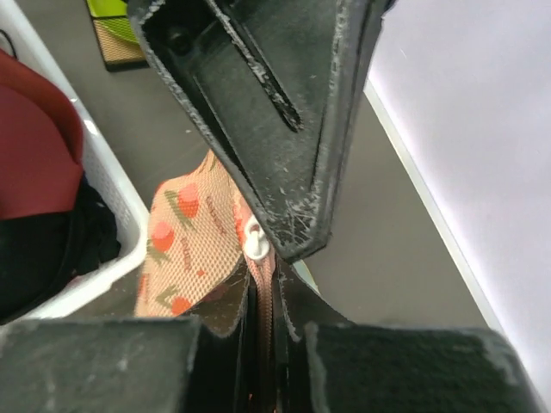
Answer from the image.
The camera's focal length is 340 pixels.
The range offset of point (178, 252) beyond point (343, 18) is 11.1 centimeters.
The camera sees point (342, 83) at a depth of 8.5 centimeters.
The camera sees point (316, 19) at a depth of 8.8 centimeters.
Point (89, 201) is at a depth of 37.1 centimeters.
